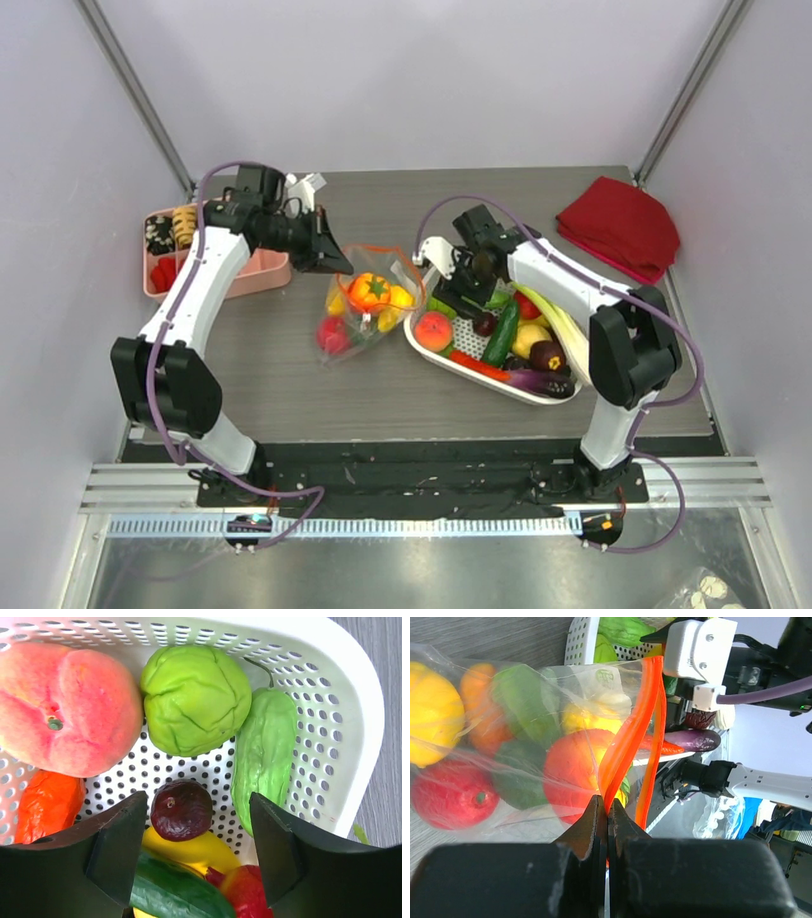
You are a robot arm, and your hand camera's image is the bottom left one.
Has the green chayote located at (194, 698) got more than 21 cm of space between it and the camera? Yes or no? no
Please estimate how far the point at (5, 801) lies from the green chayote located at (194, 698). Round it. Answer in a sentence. The estimated distance from the green chayote located at (194, 698) to the point at (5, 801) is 15 cm.
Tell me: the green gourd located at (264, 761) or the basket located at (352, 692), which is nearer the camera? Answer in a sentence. In this photo, of the green gourd located at (264, 761) and the basket located at (352, 692), the one closer to the camera is the basket.
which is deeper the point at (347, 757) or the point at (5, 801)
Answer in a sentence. Of the point at (347, 757) and the point at (5, 801), the one farther from the camera is the point at (5, 801).
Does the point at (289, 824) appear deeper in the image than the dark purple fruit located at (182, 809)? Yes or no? no
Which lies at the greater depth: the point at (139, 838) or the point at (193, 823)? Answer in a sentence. Between the point at (139, 838) and the point at (193, 823), the one lying at greater depth is the point at (193, 823).
